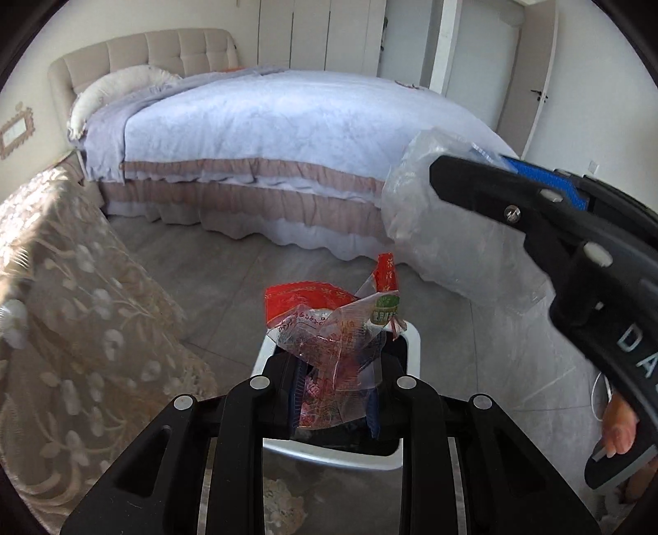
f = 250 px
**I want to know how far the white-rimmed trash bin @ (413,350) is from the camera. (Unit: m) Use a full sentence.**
The white-rimmed trash bin @ (413,350) has a depth from the camera of 0.320 metres.

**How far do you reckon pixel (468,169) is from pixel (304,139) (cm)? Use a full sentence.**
The actual distance between pixel (468,169) and pixel (304,139) is close to 56.9 centimetres.

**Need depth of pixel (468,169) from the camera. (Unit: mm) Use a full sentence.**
Pixel (468,169) appears at a camera distance of 68 millimetres.

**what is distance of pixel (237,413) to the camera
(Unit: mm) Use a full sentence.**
Measured from the camera, pixel (237,413) is 61 millimetres away.

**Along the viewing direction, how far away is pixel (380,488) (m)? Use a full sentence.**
The distance from the camera to pixel (380,488) is 0.395 metres.

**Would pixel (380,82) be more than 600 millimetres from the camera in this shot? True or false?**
True.

